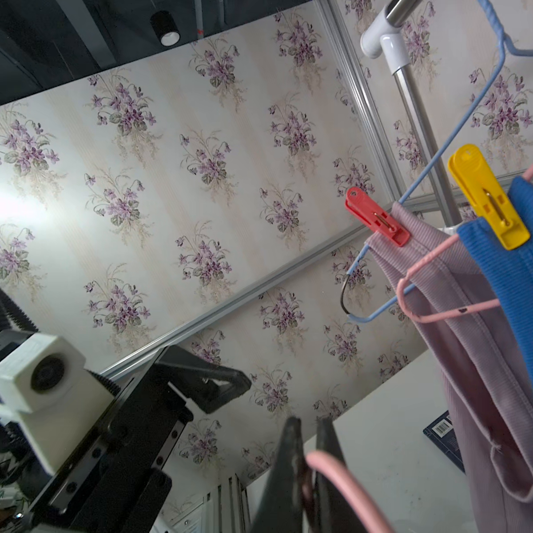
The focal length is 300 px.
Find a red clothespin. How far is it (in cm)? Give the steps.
Location: (360, 204)
Opposite edges: (346, 192), (404, 243)
Apparent span = sqrt((404 - 346)^2 + (243 - 192)^2) = 77 px
Physical span ≈ 5.6 cm
Distance = focal length * physical span / apparent span = 300 * 5.6 / 77 = 21.8 cm
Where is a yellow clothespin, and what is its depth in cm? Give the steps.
Location: (470, 169)
Opposite edges: (457, 149), (518, 246)
Apparent span = sqrt((518 - 457)^2 + (246 - 149)^2) = 115 px
Physical span ≈ 5.6 cm
Distance = focal length * physical span / apparent span = 300 * 5.6 / 115 = 14.6 cm
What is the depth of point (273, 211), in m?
0.785
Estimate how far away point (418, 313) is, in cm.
23.6
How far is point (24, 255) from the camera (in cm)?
62.0
